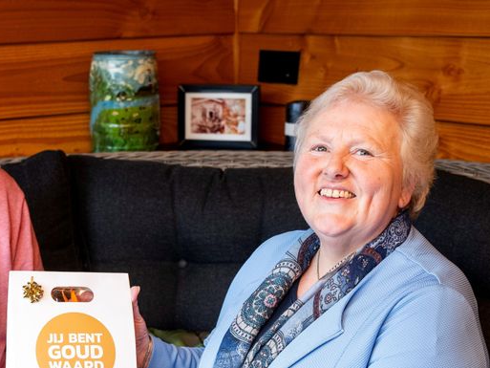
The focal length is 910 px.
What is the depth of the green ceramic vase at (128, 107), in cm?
258.2
